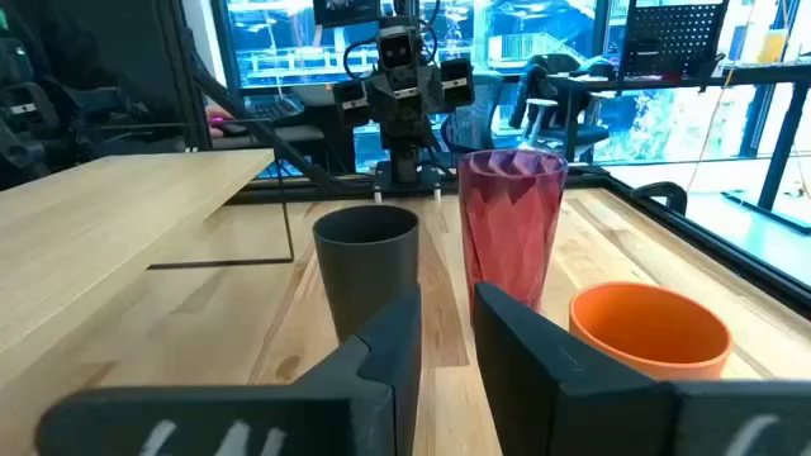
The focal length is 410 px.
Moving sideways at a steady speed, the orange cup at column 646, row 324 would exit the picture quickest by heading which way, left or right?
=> Right.
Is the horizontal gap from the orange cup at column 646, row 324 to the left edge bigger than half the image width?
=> Yes.
